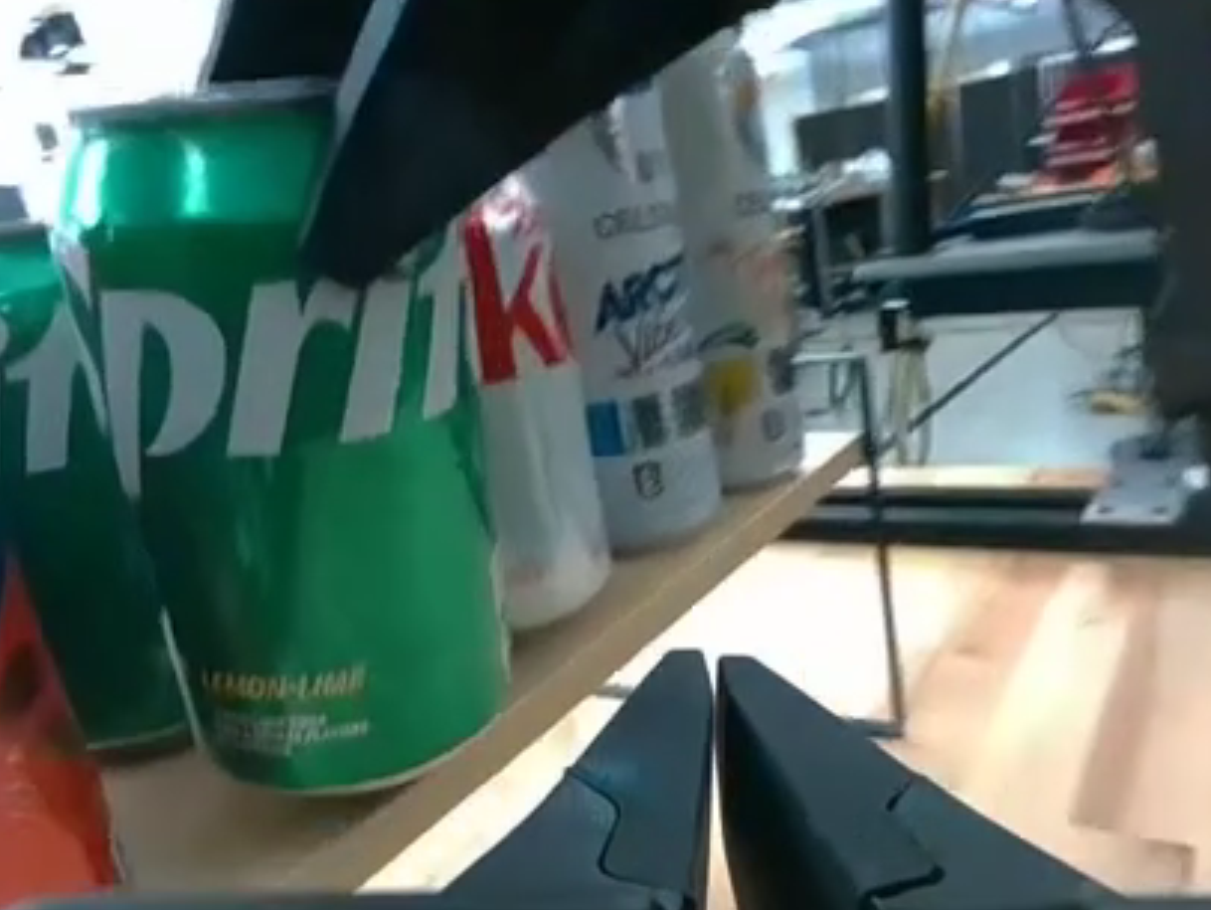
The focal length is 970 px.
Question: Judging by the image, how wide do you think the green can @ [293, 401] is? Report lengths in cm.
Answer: about 6.3 cm

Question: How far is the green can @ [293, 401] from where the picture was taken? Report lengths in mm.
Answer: about 157 mm

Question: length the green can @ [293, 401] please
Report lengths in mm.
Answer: about 124 mm

